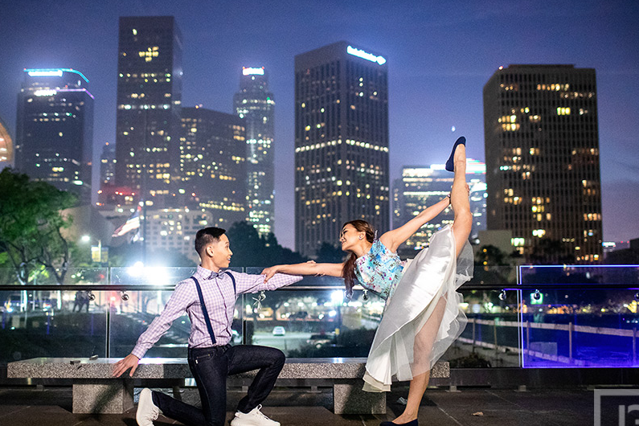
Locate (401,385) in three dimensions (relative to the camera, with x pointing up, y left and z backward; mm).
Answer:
(-2070, -983, -7063)

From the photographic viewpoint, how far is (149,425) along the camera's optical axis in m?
4.91

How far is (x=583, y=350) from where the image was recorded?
8.01 metres

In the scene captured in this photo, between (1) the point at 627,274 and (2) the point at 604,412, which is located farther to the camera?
(1) the point at 627,274

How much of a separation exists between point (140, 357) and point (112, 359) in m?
1.60

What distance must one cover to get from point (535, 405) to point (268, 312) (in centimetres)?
352

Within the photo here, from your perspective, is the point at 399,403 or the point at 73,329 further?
the point at 73,329

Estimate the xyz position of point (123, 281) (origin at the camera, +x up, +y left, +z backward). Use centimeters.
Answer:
(-89, 253, -754)

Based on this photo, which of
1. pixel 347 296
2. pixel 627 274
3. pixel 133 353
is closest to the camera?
pixel 133 353

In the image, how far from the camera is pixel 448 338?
5038 mm

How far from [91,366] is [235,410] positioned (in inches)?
56.7

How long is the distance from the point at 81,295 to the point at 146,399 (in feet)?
12.4

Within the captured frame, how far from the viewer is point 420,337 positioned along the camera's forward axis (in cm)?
500

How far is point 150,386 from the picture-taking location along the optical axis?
7289 mm

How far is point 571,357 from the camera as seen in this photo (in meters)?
7.93

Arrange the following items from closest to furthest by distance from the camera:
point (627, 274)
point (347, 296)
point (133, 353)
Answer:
point (133, 353)
point (347, 296)
point (627, 274)

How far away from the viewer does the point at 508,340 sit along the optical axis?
8.09m

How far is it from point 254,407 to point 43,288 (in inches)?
149

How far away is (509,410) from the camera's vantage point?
19.6ft

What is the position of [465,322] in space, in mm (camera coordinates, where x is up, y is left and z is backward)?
(-947, -1261, -5098)

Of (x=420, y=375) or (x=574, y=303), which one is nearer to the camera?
(x=420, y=375)

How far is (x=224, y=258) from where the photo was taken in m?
5.06

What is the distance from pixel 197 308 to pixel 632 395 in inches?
207
